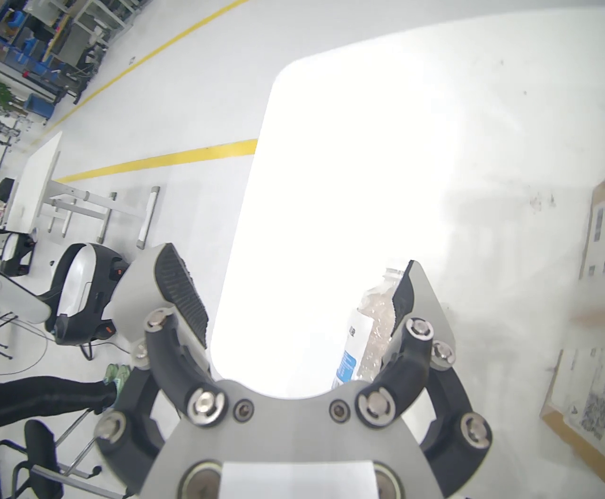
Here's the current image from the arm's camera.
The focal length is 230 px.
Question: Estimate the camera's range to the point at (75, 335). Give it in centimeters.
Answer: Roughly 134.9 cm from the viewpoint.

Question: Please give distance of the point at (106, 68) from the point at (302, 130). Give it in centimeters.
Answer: About 445.1 cm apart.

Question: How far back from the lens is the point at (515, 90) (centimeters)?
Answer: Around 24.5 cm.

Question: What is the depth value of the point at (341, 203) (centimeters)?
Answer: Estimated at 32.5 cm.

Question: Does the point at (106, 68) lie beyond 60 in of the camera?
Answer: yes

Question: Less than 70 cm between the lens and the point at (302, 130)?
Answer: yes

